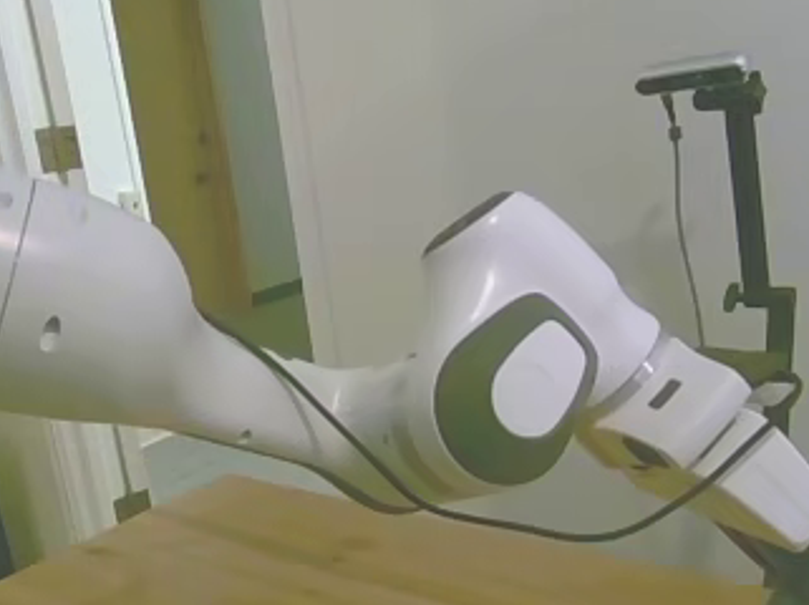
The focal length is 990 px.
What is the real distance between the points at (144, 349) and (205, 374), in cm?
10.4
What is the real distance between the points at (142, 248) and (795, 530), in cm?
37.3
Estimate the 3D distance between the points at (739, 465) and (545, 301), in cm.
13.7
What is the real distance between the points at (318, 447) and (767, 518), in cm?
25.6
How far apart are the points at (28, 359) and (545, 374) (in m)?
0.26
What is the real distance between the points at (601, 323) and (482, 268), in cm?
7.8
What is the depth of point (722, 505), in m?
0.59
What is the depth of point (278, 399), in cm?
58.6
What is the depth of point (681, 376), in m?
0.57
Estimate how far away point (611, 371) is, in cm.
57.4
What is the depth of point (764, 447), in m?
0.54
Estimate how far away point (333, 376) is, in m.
0.62
